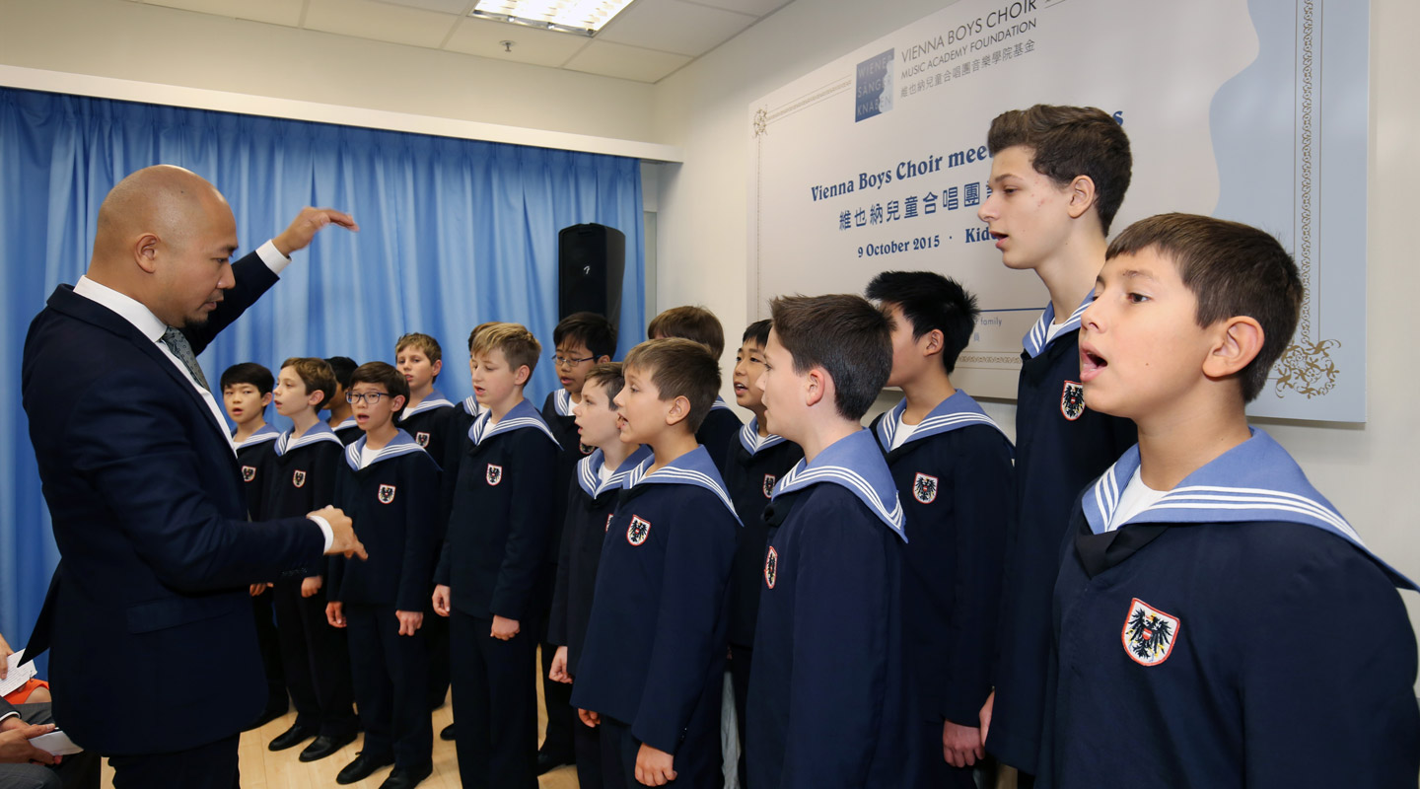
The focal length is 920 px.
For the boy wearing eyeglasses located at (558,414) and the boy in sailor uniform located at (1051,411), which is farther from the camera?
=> The boy wearing eyeglasses.
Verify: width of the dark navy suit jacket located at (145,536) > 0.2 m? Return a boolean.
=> True
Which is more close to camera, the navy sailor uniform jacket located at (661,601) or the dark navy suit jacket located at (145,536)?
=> The dark navy suit jacket.
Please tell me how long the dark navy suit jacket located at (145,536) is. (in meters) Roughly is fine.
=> About 0.8 m.
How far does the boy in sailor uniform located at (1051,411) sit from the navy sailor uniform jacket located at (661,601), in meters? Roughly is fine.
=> About 0.8 m.
